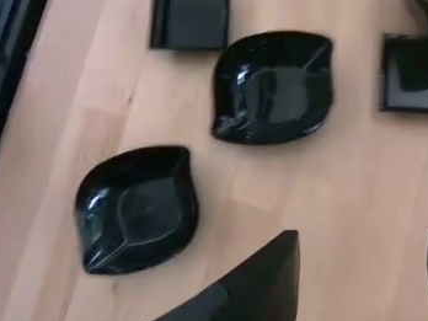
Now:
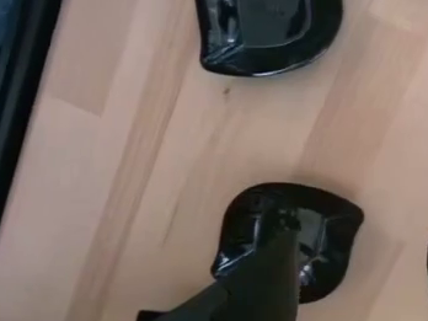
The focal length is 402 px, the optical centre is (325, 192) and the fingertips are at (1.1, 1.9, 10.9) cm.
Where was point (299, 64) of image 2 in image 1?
[169, 256]
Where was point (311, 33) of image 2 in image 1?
[183, 224]
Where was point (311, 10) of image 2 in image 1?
[180, 205]
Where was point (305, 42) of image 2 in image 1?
[179, 232]
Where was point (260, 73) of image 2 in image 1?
[136, 269]
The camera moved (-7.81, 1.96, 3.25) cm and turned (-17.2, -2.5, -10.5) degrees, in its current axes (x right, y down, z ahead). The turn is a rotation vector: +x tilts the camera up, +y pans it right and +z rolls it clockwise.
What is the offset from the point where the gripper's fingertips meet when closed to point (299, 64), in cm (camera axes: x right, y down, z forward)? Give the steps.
In image 1: (169, 256)
Lens distortion: small
With the camera's turn undone = (169, 256) rotated by (17.2, 2.5, 10.5) degrees = (190, 107)
Disparity in x = 190 − 299 = -109 px
Pixels from centre = 190 − 325 = -135 px
Depth = (focal length × move right − pixels from centre × move ahead) / disparity = (402 × (-7.81) − (-135) × 3.25) / (-109) = (-3139.62 − (-438.75)) / (-109) = -2700.87 / (-109) = 24.8 cm
Right of the camera = (x − centre x) × depth / focal length = (299 − 325) × 24.8 / 402 = -1.6 cm
Down from the camera = (y − centre y) × depth / focal length = (64 − 192) × 24.8 / 402 = -7.9 cm
From the fingertips = (right, down, depth) − fingertips = (-1.6, -7.9, 24.8) − (1.1, 1.9, 10.9) = (-2.7, -9.8, 13.9) cm
Between the fingers? no
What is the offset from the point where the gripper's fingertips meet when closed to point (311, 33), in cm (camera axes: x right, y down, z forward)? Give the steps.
In image 1: (183, 224)
Lens distortion: small
With the camera's turn undone = (183, 224) rotated by (17.2, 2.5, 10.5) degrees = (206, 77)
Disparity in x = 206 − 311 = -105 px
Pixels from centre = 206 − 325 = -119 px
Depth = (focal length × move right − pixels from centre × move ahead) / disparity = (402 × (-7.81) − (-119) × 3.25) / (-105) = (-3139.62 − (-386.75)) / (-105) = -2752.87 / (-105) = 26.2 cm
Right of the camera = (x − centre x) × depth / focal length = (311 − 325) × 26.2 / 402 = -0.9 cm
Down from the camera = (y − centre y) × depth / focal length = (33 − 192) × 26.2 / 402 = -10.4 cm
From the fingertips = (right, down, depth) − fingertips = (-0.9, -10.4, 26.2) − (1.1, 1.9, 10.9) = (-2.0, -12.3, 15.3) cm
Between the fingers? no
